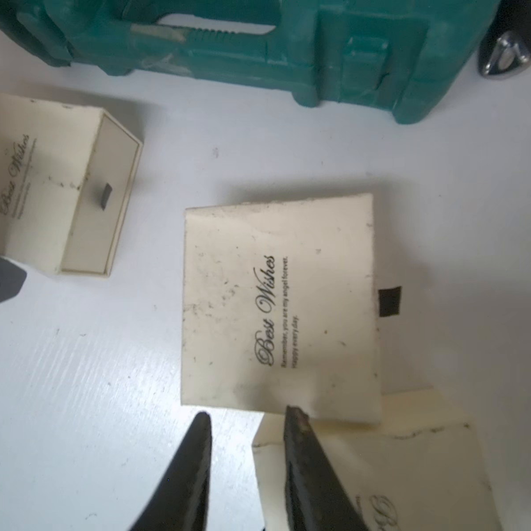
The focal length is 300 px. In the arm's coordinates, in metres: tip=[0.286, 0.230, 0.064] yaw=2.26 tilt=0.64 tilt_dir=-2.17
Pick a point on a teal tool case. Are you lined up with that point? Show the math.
Teal tool case: pixel (382, 54)
Going straight down, the gripper lands at: (250, 410)
Gap right in the image ~ 0.051 m
Gap up in the image ~ 0.123 m
Image right, in the arm's axes = (cos(yaw), sin(yaw)) = (cos(2.26), sin(2.26)) = (-0.636, 0.772)
Image up, in the arm's axes = (-sin(yaw), cos(yaw)) = (-0.772, -0.636)
Move = gap right * image right + gap up * image up = 0.051 * (-0.636, 0.772) + 0.123 * (-0.772, -0.636) = (-0.127, -0.039) m
Goal = tip + move = (0.286, 0.230) + (-0.127, -0.039) = (0.159, 0.191) m
Length of the move = sqrt((-0.127)**2 + (-0.039)**2) = 0.133 m
Lined up (within 0.02 m)? 0.133 >= 0.02, so no
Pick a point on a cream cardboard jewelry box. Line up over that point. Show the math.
Cream cardboard jewelry box: pixel (46, 181)
Going straight down, the gripper lands at: (250, 410)
Gap right in the image ~ -0.101 m
Gap up in the image ~ 0.092 m
Image right, in the arm's axes = (cos(yaw), sin(yaw)) = (cos(2.26), sin(2.26)) = (-0.636, 0.772)
Image up, in the arm's axes = (-sin(yaw), cos(yaw)) = (-0.772, -0.636)
Move = gap right * image right + gap up * image up = -0.101 * (-0.636, 0.772) + 0.092 * (-0.772, -0.636) = (-0.007, -0.136) m
Goal = tip + move = (0.286, 0.230) + (-0.007, -0.136) = (0.279, 0.094) m
Length of the move = sqrt((-0.007)**2 + (-0.136)**2) = 0.136 m
Lined up before the move (within 0.02 m)? 0.136 >= 0.02, so no
